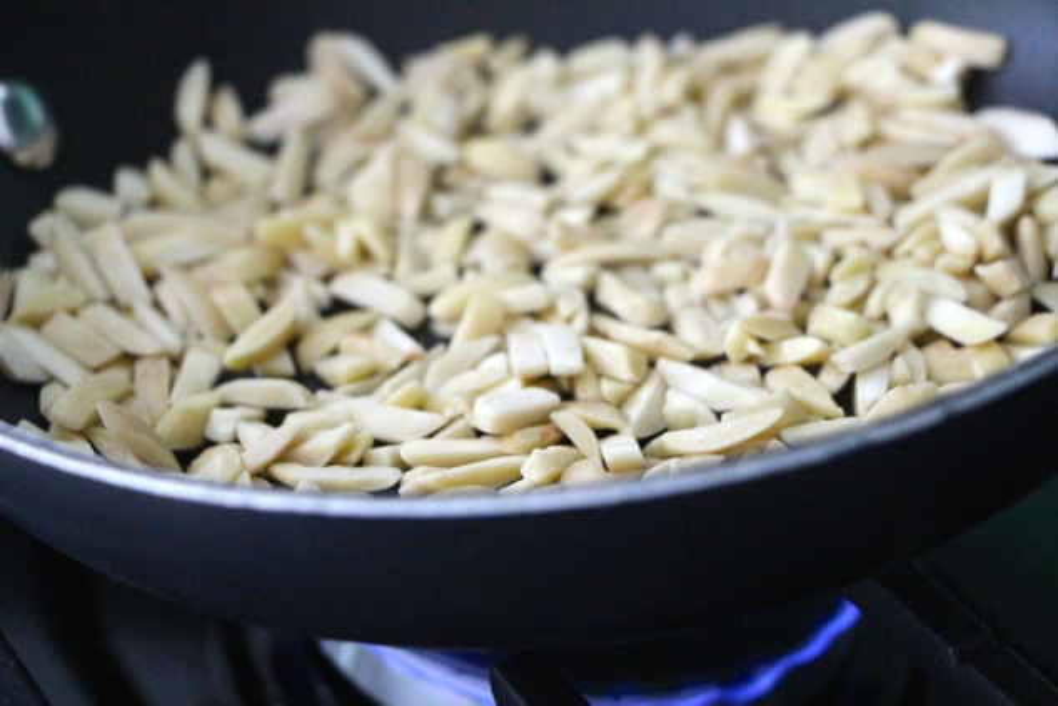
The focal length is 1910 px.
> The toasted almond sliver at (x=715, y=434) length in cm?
about 2.1 centimetres
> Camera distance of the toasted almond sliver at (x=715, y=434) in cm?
about 28.4 centimetres
